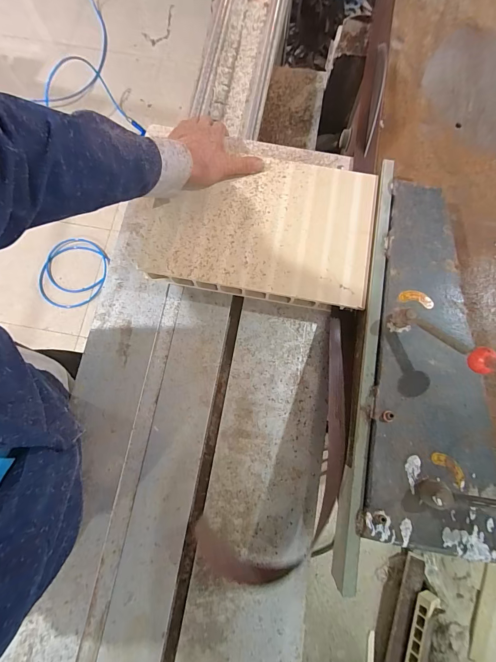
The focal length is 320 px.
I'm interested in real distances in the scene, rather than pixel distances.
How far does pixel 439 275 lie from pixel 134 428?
50.0 centimetres

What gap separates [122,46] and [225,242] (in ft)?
6.308

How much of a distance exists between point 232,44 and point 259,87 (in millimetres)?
148

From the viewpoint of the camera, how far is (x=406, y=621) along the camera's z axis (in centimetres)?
106.6

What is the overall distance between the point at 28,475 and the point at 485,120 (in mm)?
878

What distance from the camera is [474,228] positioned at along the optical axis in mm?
547

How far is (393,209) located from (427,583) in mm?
1250

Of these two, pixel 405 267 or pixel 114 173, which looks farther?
pixel 405 267

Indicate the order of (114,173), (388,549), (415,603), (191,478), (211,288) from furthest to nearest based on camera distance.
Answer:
(388,549), (415,603), (211,288), (191,478), (114,173)

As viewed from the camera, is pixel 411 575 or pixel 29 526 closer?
pixel 29 526

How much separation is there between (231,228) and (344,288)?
19.5 cm

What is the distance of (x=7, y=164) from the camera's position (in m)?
0.267

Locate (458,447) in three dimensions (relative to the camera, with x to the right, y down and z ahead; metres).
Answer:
(0.273, 0.150, 0.413)

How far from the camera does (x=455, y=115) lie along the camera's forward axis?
589 millimetres

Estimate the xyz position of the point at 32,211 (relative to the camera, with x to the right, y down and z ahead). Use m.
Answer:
(-0.211, -0.117, 0.313)

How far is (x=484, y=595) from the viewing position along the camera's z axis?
1067 mm

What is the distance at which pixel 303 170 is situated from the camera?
0.518 metres

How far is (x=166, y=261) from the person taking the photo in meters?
0.479

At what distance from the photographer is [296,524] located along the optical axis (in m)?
0.438

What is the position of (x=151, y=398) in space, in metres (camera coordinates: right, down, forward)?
(-0.145, 0.102, 0.478)

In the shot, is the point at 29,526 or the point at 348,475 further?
the point at 348,475

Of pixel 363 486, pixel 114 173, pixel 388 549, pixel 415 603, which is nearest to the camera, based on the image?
pixel 114 173

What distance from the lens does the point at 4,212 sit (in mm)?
275
